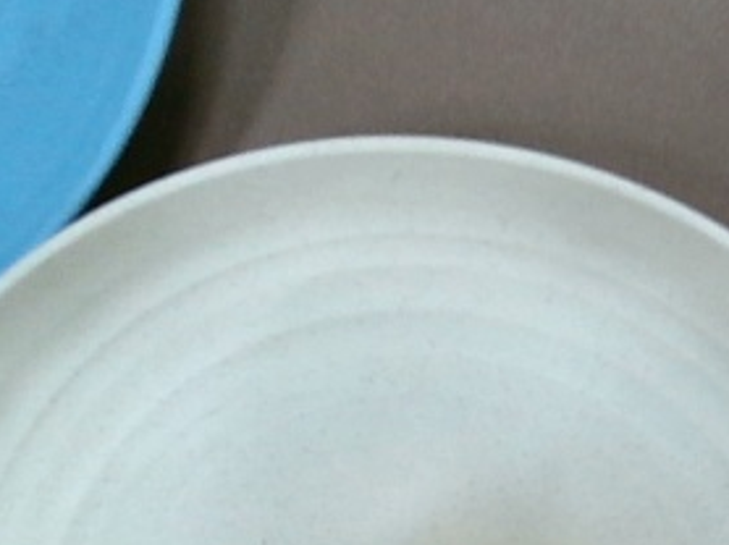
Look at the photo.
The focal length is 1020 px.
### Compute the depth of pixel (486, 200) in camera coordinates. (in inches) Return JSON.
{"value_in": 7.3}

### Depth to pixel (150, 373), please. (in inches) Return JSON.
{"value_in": 8.2}

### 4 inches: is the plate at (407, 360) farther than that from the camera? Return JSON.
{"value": true}

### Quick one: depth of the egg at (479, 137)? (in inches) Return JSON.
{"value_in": null}

